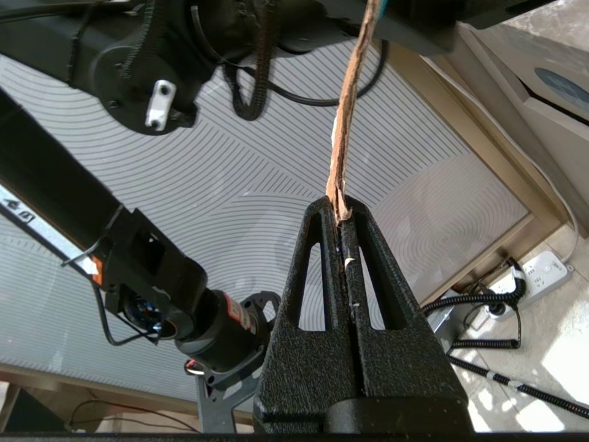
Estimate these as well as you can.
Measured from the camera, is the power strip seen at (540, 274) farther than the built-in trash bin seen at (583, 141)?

Yes

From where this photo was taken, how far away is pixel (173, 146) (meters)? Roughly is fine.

Roughly 0.73 m.

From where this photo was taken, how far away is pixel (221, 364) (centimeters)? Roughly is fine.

The depth is 49 cm.

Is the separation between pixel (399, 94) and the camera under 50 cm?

No

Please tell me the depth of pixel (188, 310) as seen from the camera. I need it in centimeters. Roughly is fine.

Depth: 43 cm.

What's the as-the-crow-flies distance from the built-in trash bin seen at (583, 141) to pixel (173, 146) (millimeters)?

Approximately 665 mm.

